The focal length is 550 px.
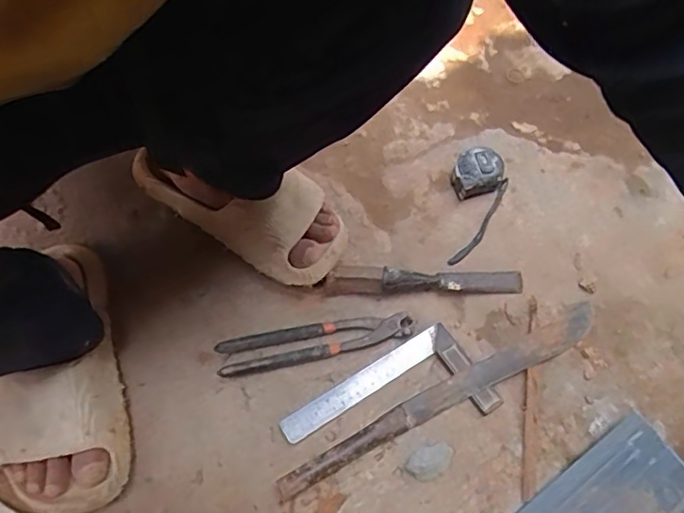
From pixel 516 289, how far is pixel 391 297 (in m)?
0.16

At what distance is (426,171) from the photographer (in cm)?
75.4

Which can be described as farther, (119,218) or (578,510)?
(119,218)

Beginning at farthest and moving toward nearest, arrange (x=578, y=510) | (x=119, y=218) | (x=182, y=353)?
(x=119, y=218) → (x=182, y=353) → (x=578, y=510)

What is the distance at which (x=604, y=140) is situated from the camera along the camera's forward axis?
0.80m

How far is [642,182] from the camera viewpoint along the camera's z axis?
29.61 inches

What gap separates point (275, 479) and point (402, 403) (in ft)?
0.51

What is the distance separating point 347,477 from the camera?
0.57m

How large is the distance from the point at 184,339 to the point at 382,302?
0.23 meters

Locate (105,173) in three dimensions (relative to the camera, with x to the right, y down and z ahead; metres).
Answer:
(-0.300, -0.106, 0.702)

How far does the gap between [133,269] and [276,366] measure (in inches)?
8.57

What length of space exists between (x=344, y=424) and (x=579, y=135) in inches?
21.38

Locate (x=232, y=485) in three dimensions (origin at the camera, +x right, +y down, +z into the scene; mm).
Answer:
(-112, 234, 566)

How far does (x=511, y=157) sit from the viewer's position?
30.26 inches

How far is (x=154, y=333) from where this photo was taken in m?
0.63

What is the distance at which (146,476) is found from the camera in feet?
1.86

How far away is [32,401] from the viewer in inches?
20.79

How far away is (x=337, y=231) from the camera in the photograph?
2.158 ft

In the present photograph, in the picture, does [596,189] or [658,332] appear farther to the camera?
[596,189]

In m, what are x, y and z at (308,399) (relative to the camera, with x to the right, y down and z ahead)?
(-0.037, 0.155, 0.602)

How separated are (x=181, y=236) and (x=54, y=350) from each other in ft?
0.75

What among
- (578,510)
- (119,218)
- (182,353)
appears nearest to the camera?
(578,510)

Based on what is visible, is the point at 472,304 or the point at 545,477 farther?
the point at 472,304
